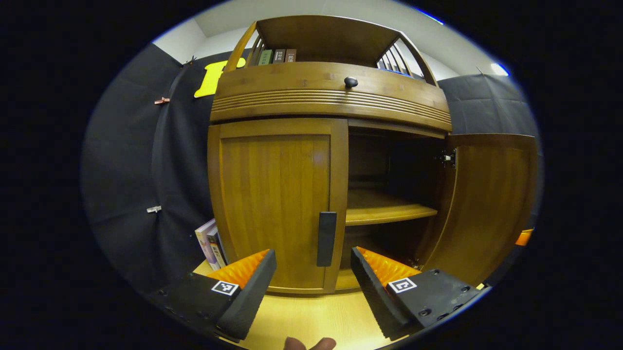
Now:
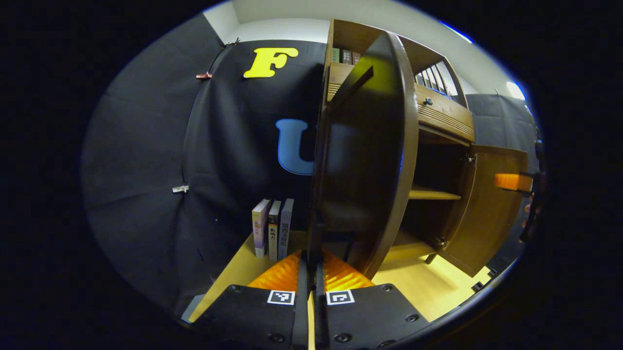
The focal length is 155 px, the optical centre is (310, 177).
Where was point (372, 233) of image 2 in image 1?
on the gripper
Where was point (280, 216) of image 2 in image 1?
[217, 236]
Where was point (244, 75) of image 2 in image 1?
[194, 95]
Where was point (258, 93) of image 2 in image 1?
[207, 111]
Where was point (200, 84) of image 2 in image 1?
[160, 110]
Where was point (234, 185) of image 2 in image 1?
[197, 204]
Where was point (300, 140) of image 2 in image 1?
hidden
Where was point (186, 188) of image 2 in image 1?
[158, 209]
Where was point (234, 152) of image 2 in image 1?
[191, 172]
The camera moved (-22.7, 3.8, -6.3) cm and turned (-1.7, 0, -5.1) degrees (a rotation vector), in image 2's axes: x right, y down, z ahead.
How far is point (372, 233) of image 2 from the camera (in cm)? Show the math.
Same point in image 1: it moves with the camera, so can't triangulate
Estimated depth ≈ 9.3 cm
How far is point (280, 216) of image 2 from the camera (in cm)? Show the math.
Same point in image 1: (217, 236)
Lens distortion: too large to triangulate
Estimated depth ≈ 49.7 cm
